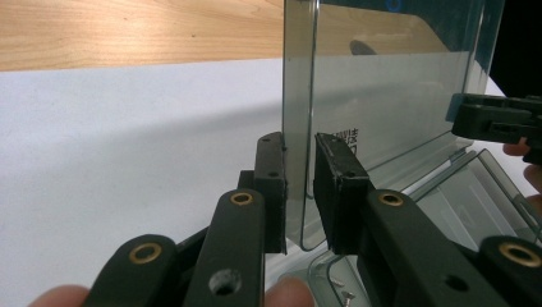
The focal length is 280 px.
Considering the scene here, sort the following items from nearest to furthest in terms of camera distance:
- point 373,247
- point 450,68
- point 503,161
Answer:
point 373,247 < point 450,68 < point 503,161

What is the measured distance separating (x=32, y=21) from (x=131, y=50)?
5.3 cm

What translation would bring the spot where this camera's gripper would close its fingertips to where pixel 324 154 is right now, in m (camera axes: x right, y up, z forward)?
(0.008, 0.002, -0.018)

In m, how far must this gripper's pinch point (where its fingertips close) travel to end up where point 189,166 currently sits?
0.061

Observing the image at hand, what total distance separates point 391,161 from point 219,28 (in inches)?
6.92

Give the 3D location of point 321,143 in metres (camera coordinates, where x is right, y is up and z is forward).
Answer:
(0.018, 0.003, 0.100)

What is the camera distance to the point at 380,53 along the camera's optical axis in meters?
0.166

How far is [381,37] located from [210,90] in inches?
4.26

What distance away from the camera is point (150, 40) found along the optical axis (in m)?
0.198

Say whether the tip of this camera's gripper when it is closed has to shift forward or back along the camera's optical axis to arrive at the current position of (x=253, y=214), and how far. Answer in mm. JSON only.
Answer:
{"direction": "back", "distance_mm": 44}

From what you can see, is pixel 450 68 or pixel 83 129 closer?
pixel 83 129

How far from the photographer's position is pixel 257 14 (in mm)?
272

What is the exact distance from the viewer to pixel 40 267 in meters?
0.099

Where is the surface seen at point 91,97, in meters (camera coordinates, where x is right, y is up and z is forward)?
(-0.089, 0.028, 0.137)

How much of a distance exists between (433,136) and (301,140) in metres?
0.152

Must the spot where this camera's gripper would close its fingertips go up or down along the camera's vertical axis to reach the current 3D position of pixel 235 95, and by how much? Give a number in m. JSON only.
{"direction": "up", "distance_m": 0.040}

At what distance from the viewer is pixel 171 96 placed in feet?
0.518

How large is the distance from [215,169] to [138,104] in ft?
0.175

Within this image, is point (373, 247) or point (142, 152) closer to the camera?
point (373, 247)

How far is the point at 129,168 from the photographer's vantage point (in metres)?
0.129

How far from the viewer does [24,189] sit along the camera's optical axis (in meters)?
0.108

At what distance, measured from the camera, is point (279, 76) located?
20.8 cm

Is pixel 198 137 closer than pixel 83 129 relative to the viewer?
No

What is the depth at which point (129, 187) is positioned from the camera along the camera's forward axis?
0.412ft

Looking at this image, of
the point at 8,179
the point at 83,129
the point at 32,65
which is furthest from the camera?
the point at 32,65

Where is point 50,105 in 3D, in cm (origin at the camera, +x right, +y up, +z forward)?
(-10.2, 2.2, 12.7)

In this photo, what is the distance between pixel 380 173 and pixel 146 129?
14.1 cm
